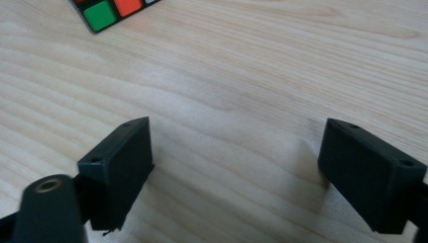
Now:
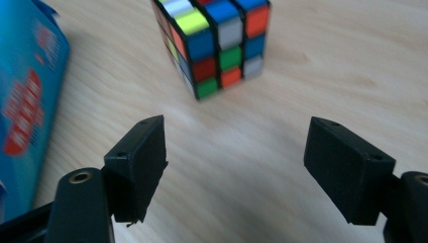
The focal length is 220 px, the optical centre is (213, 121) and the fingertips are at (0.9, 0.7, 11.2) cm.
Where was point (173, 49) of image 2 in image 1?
out of view
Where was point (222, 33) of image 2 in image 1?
out of view
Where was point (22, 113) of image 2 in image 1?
out of view
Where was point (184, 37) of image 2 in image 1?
out of view
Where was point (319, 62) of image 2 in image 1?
out of view
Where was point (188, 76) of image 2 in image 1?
[74, 6]
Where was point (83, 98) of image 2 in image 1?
out of view
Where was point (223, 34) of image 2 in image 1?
out of view
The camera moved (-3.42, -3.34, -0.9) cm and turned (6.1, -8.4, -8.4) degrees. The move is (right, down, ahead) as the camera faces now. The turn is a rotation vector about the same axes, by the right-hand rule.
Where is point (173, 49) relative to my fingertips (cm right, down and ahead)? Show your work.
Same point in image 1: out of view, so can't triangulate
Depth by eye ≈ 15.3 cm
Right of the camera = (x - centre x) * depth / focal length = (173 - 213) * 15.3 / 220 = -2.8 cm
Down from the camera = (y - centre y) * depth / focal length = (49 - 121) * 15.3 / 220 = -5.0 cm
From the fingertips = (right, down, depth) - fingertips = (-2.8, -5.0, 15.3) - (0.9, 0.7, 11.2) = (-3.7, -5.7, 4.1) cm
Between the fingers? no
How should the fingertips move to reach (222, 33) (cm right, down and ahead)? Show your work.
Same point in image 1: out of view, so can't triangulate
Depth by eye ≈ 12.6 cm
Right of the camera = (x - centre x) * depth / focal length = (222 - 213) * 12.6 / 220 = 0.5 cm
Down from the camera = (y - centre y) * depth / focal length = (33 - 121) * 12.6 / 220 = -5.0 cm
From the fingertips = (right, down, depth) - fingertips = (0.5, -5.0, 12.6) - (0.9, 0.7, 11.2) = (-0.4, -5.7, 1.4) cm
Between the fingers? no
